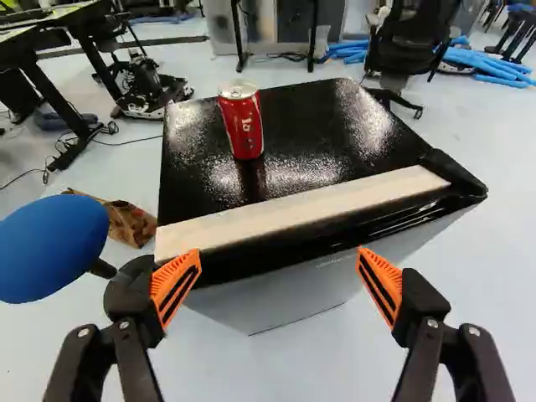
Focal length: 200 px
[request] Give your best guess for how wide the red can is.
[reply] 0.056 m.
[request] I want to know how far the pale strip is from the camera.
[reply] 0.278 m.
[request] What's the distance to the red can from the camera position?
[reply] 0.286 m.
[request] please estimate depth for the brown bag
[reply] 0.955 m.
